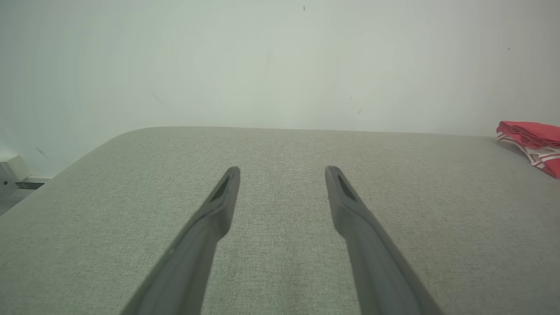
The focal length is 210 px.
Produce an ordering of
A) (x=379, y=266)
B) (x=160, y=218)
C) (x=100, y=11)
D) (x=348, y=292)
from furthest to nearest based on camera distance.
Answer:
(x=100, y=11) → (x=160, y=218) → (x=348, y=292) → (x=379, y=266)

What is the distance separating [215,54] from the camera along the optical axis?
0.546 metres

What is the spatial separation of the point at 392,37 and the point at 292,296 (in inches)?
24.98

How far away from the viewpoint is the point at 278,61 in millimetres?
560

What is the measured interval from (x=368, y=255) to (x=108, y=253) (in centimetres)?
24.2

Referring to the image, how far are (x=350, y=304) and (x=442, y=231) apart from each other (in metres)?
0.140

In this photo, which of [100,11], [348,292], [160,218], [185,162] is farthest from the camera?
[100,11]

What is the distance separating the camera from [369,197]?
0.880ft

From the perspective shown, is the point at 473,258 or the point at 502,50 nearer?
the point at 473,258

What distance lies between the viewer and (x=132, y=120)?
2.039ft

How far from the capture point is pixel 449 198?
27.1 centimetres

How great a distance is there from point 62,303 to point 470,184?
481mm

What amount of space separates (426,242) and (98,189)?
1.323ft

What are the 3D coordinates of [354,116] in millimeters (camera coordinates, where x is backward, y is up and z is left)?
(-639, 156, -222)

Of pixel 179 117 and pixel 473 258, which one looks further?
pixel 179 117

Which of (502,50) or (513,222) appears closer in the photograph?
(513,222)

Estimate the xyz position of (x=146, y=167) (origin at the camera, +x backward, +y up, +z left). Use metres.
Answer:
(-0.316, 0.001, 0.204)

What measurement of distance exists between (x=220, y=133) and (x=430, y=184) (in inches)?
14.62

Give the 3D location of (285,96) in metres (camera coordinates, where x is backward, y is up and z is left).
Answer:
(-0.607, 0.203, -0.014)

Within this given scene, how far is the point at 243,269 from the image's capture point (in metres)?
0.191

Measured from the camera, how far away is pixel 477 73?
0.577m

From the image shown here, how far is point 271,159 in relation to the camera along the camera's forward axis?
339 millimetres

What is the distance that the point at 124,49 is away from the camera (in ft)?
1.733
